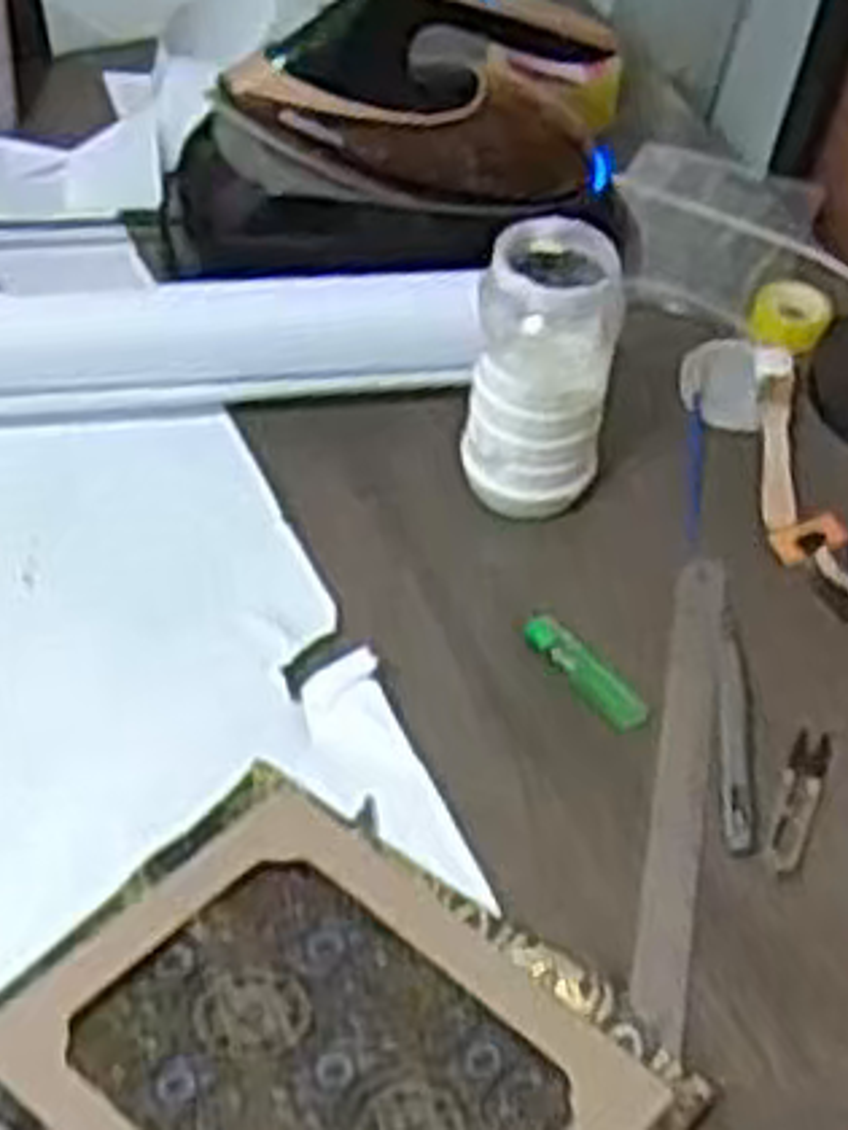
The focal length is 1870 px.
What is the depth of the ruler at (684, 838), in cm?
98.3
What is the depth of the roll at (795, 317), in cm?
125.7
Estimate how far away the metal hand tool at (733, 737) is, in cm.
101.3
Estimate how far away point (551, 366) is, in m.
1.031
